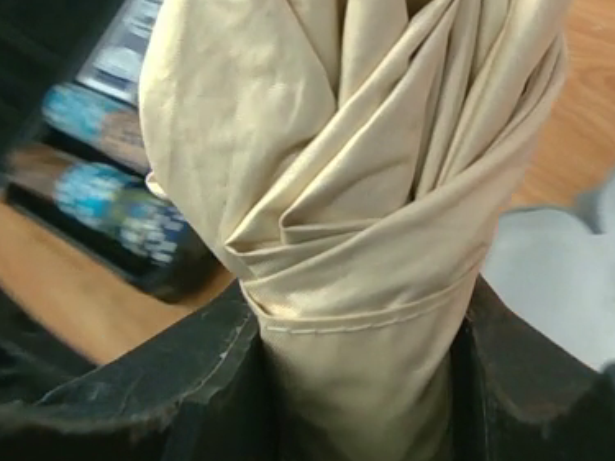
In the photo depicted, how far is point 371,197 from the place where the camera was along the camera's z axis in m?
0.092

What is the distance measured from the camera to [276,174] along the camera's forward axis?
0.094 meters

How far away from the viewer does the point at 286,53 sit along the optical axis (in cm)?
8.9

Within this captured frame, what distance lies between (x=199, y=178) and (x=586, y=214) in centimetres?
31.9

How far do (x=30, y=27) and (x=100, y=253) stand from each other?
0.678 feet

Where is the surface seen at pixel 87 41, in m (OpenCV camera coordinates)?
(-0.179, -0.156, 0.596)

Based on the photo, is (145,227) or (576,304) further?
(145,227)

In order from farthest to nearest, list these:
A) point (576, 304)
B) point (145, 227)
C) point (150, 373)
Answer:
point (145, 227), point (576, 304), point (150, 373)

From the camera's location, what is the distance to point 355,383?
100 mm

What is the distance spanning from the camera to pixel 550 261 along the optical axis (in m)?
0.375

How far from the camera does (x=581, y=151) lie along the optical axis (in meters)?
0.389

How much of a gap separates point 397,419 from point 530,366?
2.7 cm

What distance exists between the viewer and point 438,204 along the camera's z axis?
0.091m

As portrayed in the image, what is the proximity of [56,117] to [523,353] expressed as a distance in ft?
1.764

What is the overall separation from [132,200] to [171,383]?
1.372 ft

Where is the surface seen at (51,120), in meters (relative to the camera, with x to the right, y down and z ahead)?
(-0.196, -0.087, 0.571)

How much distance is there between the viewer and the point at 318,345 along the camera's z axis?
3.89 inches

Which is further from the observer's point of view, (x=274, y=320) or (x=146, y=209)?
(x=146, y=209)

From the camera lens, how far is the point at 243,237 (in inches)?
3.76

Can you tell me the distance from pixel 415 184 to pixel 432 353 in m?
0.025

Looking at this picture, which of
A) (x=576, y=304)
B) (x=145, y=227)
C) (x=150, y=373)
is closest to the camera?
(x=150, y=373)

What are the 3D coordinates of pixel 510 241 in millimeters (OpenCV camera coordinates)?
(116, 7, 391)

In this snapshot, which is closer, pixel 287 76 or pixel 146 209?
pixel 287 76
